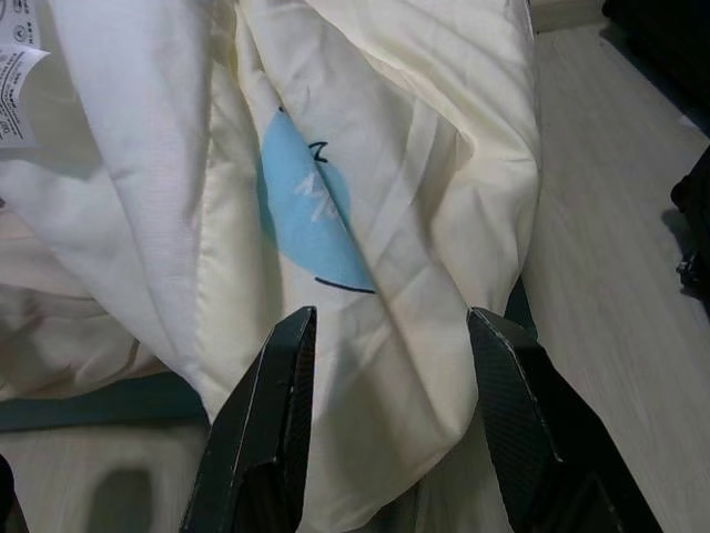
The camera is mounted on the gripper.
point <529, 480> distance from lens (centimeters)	7.6
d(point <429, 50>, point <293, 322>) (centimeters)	19.6
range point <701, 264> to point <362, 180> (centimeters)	66.3
